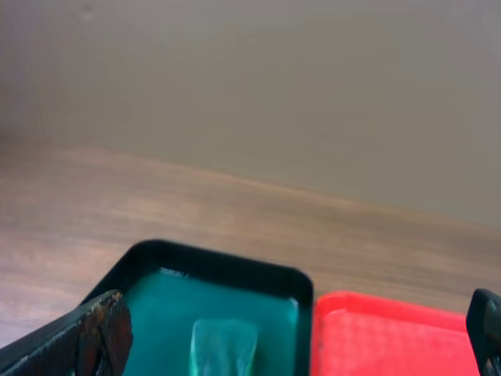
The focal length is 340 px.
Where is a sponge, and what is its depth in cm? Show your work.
Pixel: (224, 345)
Endpoints: (190, 347), (256, 347)
Span in the image = 256 - 190 = 66 px
Physical span ~ 5.1 cm
Distance from the camera = focal length * physical span / span in the image = 340 * 5.1 / 66 = 26.3 cm
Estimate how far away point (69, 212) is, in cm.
43.1
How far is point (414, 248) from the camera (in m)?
0.532
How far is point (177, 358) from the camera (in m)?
0.278
